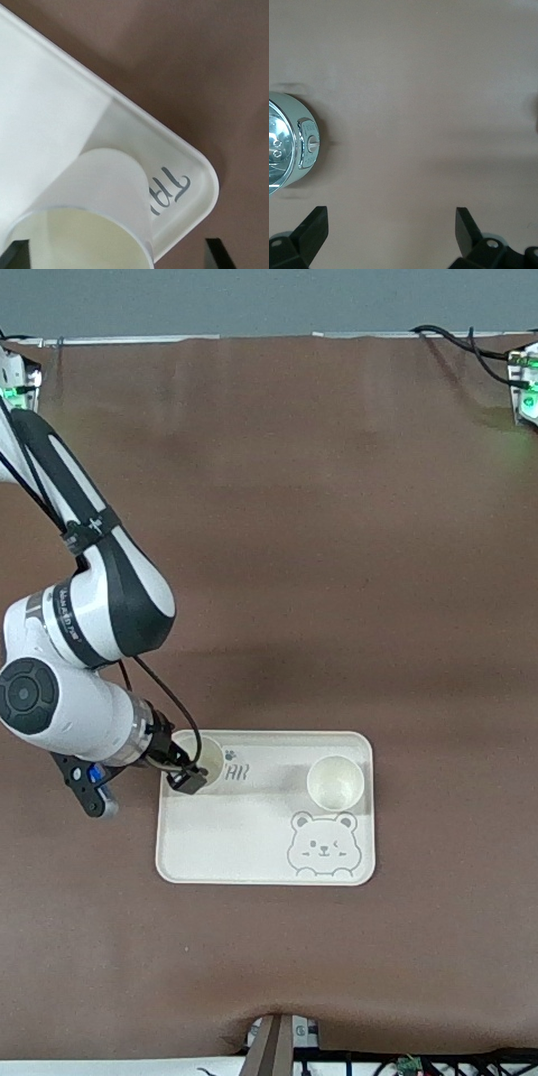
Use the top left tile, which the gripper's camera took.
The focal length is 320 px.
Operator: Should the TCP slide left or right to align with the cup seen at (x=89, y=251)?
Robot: left
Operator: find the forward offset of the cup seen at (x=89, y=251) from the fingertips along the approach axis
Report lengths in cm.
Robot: 1.4 centimeters
